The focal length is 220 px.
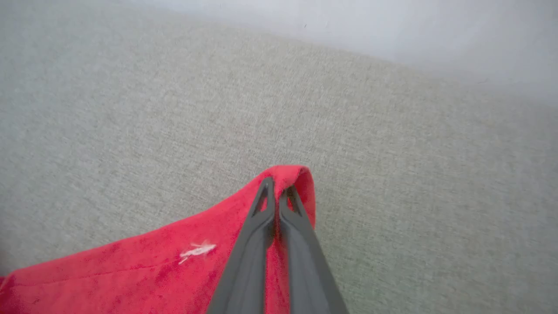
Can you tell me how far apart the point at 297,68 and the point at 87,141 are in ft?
0.63

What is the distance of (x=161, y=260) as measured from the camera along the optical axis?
0.425ft

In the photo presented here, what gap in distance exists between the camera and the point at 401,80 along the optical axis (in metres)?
0.20

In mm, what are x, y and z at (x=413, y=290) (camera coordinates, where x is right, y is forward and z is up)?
(83, 128, -82)

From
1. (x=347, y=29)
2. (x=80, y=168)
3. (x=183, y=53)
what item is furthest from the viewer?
(x=347, y=29)

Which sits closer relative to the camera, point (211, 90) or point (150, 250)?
point (150, 250)

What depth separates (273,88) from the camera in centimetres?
19.4

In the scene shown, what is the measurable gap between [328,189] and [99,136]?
18.6cm

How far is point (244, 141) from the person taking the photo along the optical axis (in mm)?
169

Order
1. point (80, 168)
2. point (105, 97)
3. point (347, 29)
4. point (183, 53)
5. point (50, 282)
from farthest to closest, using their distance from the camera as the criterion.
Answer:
point (347, 29) → point (183, 53) → point (105, 97) → point (80, 168) → point (50, 282)

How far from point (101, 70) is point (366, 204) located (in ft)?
0.88

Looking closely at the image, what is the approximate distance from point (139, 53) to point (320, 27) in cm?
24.4

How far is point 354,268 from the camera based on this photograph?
13.3 centimetres

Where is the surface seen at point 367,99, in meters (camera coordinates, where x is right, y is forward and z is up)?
(0.080, 0.191, 0.050)

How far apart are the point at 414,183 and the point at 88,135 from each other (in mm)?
259

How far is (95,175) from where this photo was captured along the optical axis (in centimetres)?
15.8

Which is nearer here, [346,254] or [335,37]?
[346,254]

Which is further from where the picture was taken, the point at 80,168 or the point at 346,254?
the point at 80,168

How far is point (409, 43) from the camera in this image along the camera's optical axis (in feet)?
0.95

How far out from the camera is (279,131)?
17.3cm

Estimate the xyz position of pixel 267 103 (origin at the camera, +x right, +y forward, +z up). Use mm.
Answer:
(-9, 186, 46)

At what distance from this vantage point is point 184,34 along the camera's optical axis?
23.2cm

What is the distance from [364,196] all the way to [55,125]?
260 mm
